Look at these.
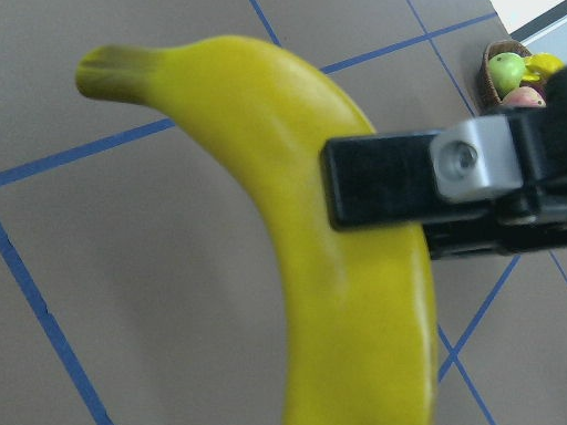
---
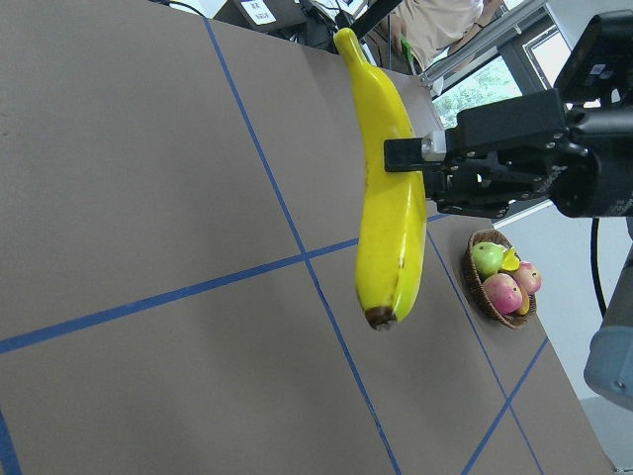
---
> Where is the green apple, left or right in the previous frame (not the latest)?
right
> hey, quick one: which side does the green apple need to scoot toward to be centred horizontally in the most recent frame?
left
